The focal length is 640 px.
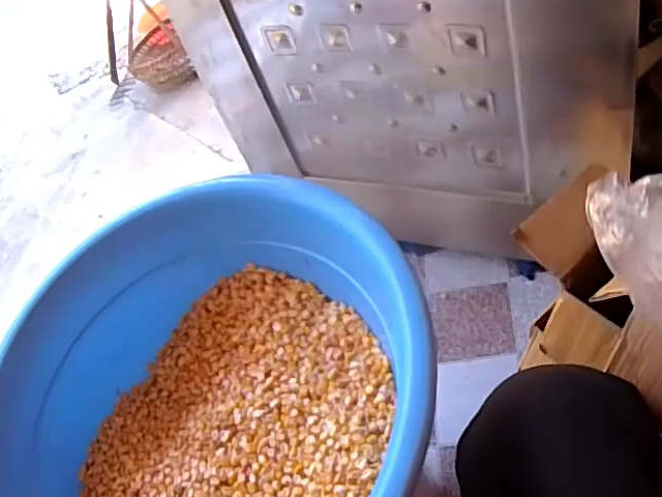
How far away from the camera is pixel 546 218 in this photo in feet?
2.200

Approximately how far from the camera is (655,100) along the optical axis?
2.979 ft

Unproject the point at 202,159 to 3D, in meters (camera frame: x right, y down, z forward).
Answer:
(-0.389, -0.266, 1.859)

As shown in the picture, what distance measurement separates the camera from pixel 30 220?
6.799 ft

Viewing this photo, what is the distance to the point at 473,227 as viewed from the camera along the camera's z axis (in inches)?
44.74

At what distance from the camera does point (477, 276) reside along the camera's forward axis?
106.9 cm

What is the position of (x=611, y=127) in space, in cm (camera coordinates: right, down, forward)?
(34.6, -16.1, 73.9)

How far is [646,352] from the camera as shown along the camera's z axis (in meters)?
0.479

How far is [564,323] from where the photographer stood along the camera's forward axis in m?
0.646

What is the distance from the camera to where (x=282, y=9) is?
0.806 m

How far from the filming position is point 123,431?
2.132ft

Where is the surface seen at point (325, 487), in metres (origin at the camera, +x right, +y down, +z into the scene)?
(-0.010, 0.193, 0.496)
